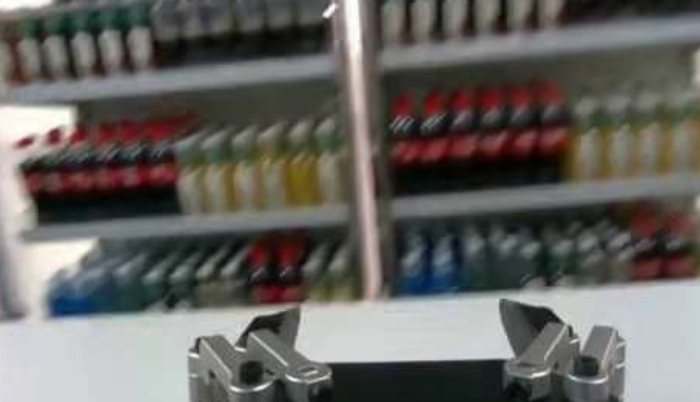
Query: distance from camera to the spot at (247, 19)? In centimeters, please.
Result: Depth: 123.7 centimeters.
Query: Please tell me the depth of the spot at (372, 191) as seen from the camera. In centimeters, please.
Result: I'd estimate 116.0 centimeters.
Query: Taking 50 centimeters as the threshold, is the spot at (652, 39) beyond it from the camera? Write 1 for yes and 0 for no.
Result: 1
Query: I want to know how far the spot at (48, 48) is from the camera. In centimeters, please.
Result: Roughly 130.7 centimeters from the viewpoint.
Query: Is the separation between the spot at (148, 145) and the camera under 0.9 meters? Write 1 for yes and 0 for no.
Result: 0
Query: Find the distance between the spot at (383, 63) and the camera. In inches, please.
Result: Somewhere near 46.5 inches.
